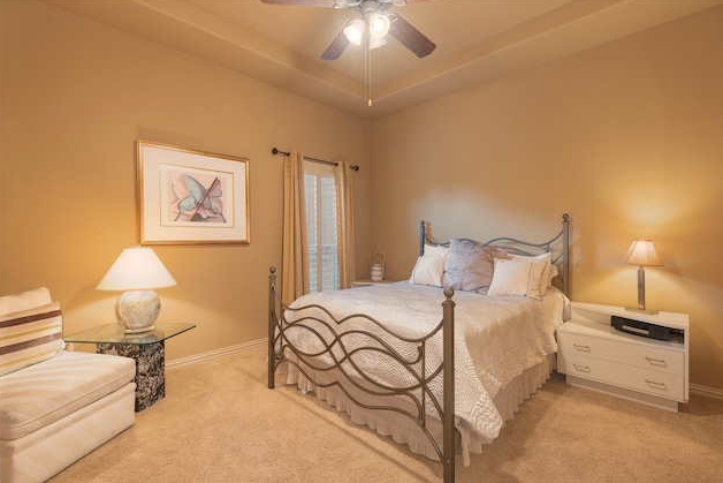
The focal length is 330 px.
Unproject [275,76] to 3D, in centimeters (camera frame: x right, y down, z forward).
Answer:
(-94, -179, 355)

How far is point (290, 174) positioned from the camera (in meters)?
3.86

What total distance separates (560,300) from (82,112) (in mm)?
4266

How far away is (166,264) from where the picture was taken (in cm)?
303

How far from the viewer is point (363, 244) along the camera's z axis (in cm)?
484

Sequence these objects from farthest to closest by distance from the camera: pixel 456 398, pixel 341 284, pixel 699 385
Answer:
pixel 341 284
pixel 699 385
pixel 456 398

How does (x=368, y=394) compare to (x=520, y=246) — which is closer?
(x=368, y=394)

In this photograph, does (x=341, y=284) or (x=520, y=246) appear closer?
(x=520, y=246)

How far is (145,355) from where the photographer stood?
93.4 inches

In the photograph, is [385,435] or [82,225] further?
[82,225]

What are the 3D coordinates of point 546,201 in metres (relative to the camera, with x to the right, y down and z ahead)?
(1.87, -0.41, 3.31)

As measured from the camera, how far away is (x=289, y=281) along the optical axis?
3.77 m

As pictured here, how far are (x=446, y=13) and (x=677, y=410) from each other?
350 centimetres

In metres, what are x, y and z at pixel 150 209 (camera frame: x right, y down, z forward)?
(-1.89, -0.29, 2.90)

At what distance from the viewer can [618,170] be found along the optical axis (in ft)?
9.49

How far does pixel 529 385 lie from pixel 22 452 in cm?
298

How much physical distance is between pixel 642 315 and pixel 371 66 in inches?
137

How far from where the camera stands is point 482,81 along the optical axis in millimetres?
3678

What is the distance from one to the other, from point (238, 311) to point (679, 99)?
174 inches

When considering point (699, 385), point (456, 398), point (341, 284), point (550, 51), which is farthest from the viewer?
point (341, 284)

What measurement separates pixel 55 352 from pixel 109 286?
491 millimetres

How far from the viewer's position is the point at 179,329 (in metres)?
2.60

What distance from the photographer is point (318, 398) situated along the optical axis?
2.48 meters
